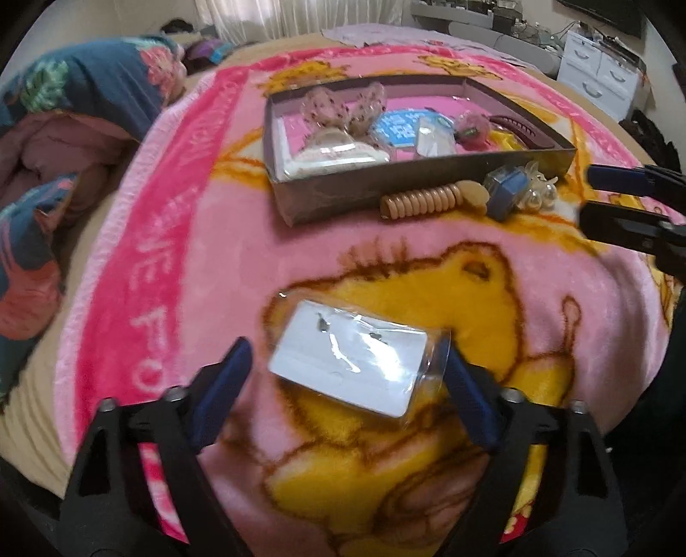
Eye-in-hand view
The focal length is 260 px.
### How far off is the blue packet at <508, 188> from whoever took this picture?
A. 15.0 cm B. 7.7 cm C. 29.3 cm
A.

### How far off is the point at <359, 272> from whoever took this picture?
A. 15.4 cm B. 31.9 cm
A.

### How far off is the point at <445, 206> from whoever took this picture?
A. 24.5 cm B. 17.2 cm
B.

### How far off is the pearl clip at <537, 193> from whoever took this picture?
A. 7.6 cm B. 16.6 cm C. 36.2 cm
B.

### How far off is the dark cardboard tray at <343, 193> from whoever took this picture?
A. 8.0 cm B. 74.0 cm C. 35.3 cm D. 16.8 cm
D.

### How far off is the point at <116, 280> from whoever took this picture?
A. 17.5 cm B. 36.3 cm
A.

